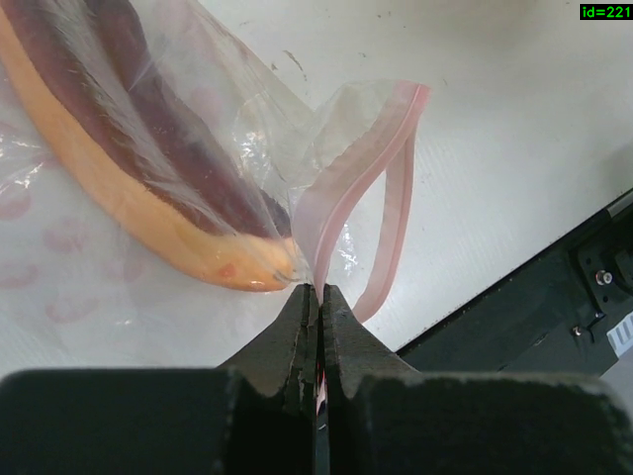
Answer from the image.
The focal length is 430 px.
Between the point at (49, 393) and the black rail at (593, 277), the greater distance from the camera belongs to the black rail at (593, 277).
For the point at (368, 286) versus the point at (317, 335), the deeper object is the point at (368, 286).
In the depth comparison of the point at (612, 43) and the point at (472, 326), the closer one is the point at (472, 326).
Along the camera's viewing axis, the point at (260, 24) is 303mm out.
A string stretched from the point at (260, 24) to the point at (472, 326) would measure 284mm.
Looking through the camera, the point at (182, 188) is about 267mm away.
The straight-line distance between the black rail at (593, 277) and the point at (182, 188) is 357mm.
